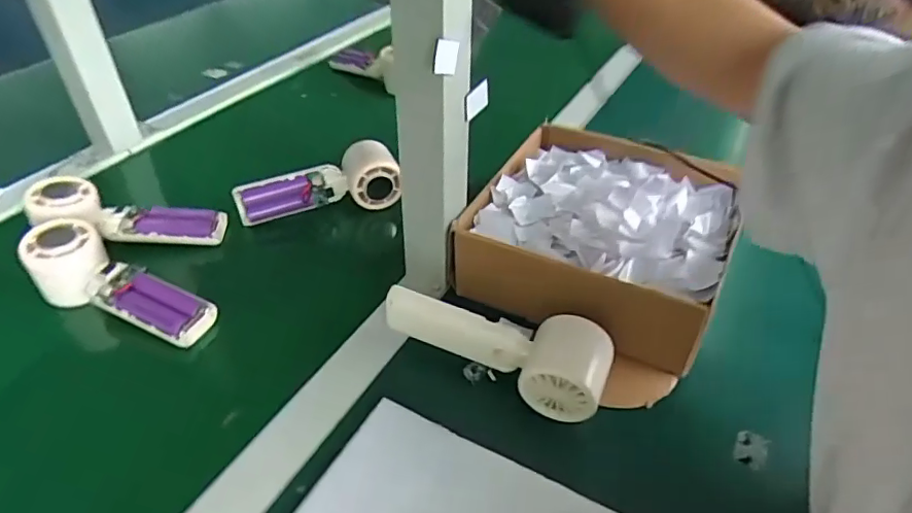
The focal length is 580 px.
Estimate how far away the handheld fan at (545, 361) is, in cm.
42.1
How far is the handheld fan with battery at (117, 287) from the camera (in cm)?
48.1
